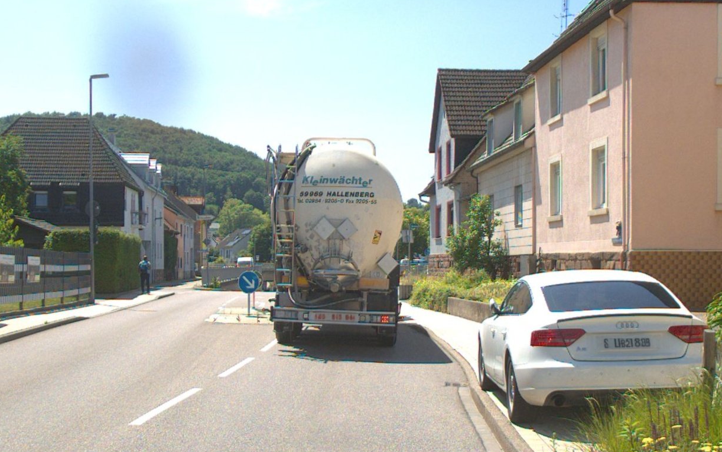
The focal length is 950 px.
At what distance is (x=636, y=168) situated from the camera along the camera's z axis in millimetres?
23146

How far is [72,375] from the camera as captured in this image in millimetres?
12954

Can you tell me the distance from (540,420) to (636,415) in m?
2.39

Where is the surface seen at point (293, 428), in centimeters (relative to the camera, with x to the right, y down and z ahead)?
(-65, 185, 911)

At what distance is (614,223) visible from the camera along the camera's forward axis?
79.9 feet

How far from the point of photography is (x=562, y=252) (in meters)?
28.6

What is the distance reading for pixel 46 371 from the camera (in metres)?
13.4

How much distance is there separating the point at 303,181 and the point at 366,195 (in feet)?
3.84

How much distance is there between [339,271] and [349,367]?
2.13 m

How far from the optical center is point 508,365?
9.55 m

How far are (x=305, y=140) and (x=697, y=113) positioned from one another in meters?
10.6

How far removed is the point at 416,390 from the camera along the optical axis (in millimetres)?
12510

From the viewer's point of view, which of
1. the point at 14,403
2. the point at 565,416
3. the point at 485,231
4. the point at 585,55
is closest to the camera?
the point at 565,416

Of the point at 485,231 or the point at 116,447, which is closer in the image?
the point at 116,447

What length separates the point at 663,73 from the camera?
916 inches

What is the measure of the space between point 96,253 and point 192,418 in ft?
107

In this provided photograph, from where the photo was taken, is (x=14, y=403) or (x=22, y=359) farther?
(x=22, y=359)

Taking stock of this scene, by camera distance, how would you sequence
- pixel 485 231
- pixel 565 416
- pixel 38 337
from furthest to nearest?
pixel 485 231
pixel 38 337
pixel 565 416

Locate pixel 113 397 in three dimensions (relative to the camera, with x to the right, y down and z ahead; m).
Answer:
(-2.88, 1.90, 10.95)

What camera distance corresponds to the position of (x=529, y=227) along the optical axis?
32.0m

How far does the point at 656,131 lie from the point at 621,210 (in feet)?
6.49

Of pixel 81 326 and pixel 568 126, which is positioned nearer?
pixel 81 326

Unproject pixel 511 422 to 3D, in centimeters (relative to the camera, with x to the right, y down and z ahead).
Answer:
(144, 179, 918)
